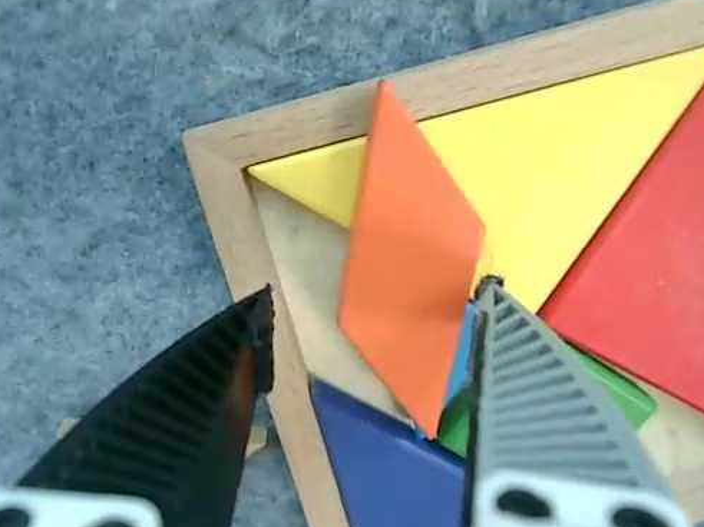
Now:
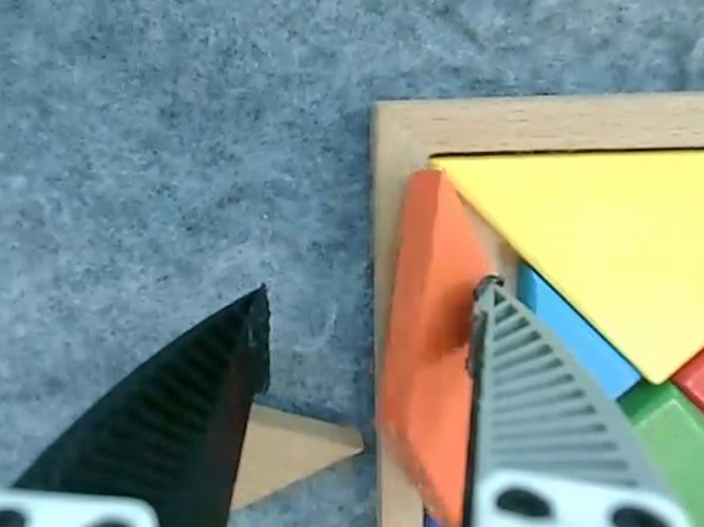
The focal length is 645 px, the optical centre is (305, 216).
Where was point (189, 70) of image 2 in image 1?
[23, 142]
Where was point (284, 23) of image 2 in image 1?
[91, 79]
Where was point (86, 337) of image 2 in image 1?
[5, 393]
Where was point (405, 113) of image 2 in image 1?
[208, 138]
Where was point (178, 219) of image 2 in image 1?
[52, 274]
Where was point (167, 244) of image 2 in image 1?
[49, 297]
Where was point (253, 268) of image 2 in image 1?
[130, 301]
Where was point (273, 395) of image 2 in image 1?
hidden
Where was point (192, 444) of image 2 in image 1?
on the gripper
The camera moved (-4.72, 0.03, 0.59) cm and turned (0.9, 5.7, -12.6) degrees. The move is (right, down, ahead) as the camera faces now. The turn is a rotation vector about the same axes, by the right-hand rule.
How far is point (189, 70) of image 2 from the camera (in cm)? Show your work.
Same point in image 1: (23, 142)
Lens distortion: small
With the camera's turn undone = (23, 142) rotated by (-0.9, -5.7, 12.6) degrees = (-32, 79)
Parallax in x = -32 - 189 = -221 px
Pixels from centre = -32 - 305 = -337 px
Depth = (focal length * move right - pixels from centre * move ahead) / parallax = (645 * (-4.72) - (-337) * 0.59) / (-221) = (-3044.4 - (-198.83)) / (-221) = -2845.57 / (-221) = 12.9 cm
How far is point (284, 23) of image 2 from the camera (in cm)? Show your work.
Same point in image 1: (91, 79)
Lens distortion: small
With the camera's turn undone = (91, 79) rotated by (-0.9, -5.7, 12.6) degrees = (54, 33)
Parallax in x = 54 - 284 = -230 px
Pixels from centre = 54 - 305 = -251 px
Depth = (focal length * move right - pixels from centre * move ahead) / parallax = (645 * (-4.72) - (-251) * 0.59) / (-230) = (-3044.4 - (-148.09)) / (-230) = -2896.31 / (-230) = 12.6 cm
